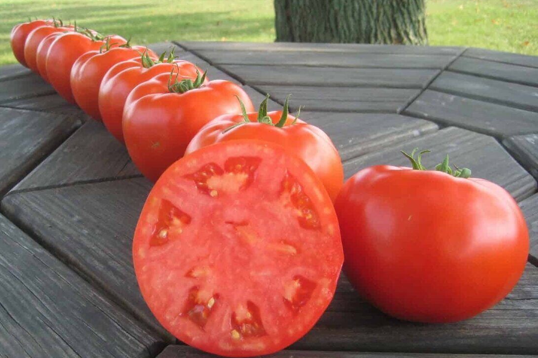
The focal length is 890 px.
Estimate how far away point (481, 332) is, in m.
0.374
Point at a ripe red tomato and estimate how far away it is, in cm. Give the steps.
Location: (238, 248)
Opposite edges: (229, 355), (247, 141)
Span in the image = √((247 - 229)² + (355 - 141)²) = 215 px
Physical span ≈ 8.6 cm
Distance from the camera = focal length × physical span / span in the image = 890 × 8.6 / 215 = 35.6 cm
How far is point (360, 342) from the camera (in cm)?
37.0
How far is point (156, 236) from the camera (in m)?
0.365
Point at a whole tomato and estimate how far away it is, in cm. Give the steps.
Location: (430, 241)
Opposite edges: (338, 217), (524, 265)
Span in the image = √((524 - 338)² + (265 - 217)²) = 192 px
Physical span ≈ 7.9 cm
Distance from the camera = focal length × physical span / span in the image = 890 × 7.9 / 192 = 36.6 cm
